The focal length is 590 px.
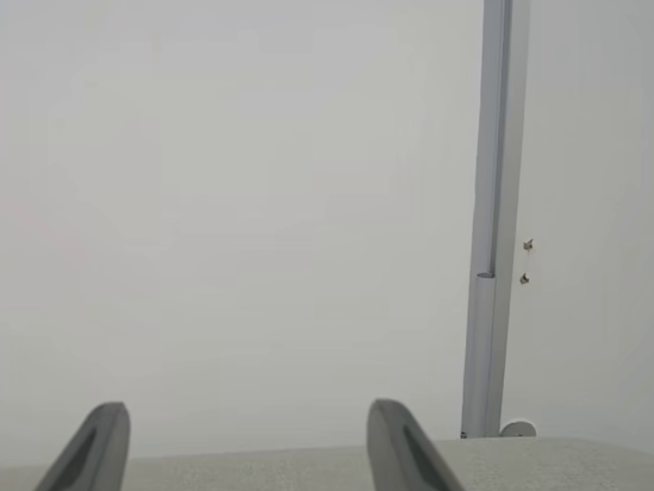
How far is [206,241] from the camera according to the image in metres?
0.61

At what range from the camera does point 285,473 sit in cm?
43.5

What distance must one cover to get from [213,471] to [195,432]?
208 millimetres

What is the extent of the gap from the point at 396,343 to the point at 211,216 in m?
0.24

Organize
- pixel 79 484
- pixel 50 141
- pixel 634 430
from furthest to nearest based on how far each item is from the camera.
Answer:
1. pixel 634 430
2. pixel 50 141
3. pixel 79 484

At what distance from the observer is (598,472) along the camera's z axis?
0.46 m

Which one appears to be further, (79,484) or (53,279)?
(53,279)

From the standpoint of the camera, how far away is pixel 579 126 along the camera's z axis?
0.71 metres

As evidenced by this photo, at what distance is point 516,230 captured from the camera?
28.09 inches

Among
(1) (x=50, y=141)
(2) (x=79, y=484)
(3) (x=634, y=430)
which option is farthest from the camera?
(3) (x=634, y=430)

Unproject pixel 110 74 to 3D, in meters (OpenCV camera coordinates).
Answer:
(-0.206, -0.161, 0.573)

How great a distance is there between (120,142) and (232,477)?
0.34 meters

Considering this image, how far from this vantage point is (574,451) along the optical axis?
0.50 meters

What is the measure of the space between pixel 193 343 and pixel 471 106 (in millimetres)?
366

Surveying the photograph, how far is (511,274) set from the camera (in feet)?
2.35

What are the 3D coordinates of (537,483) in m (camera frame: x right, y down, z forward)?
(0.155, 0.174, 0.433)

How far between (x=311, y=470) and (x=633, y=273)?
0.49 metres

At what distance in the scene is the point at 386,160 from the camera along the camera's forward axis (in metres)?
0.63

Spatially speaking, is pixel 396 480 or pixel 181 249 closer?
pixel 396 480

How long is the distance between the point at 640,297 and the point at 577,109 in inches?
9.33

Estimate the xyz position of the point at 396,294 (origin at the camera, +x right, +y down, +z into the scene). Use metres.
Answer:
(0.073, 0.054, 0.652)

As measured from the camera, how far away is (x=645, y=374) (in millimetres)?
777
